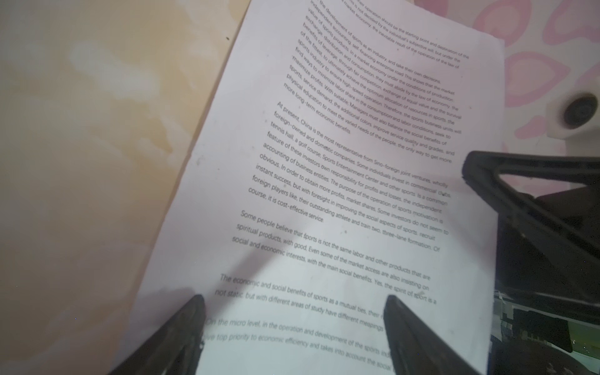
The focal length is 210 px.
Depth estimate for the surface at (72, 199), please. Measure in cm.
6.9 centimetres, roughly.
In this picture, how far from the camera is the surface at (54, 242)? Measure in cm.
6.6 centimetres.
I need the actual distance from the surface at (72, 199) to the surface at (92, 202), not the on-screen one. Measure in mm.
It comes to 5 millimetres.
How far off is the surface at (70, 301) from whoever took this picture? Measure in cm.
Roughly 6.8 centimetres from the viewpoint.
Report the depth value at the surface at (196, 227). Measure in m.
The depth is 0.094 metres.
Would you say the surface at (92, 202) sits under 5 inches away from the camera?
Yep
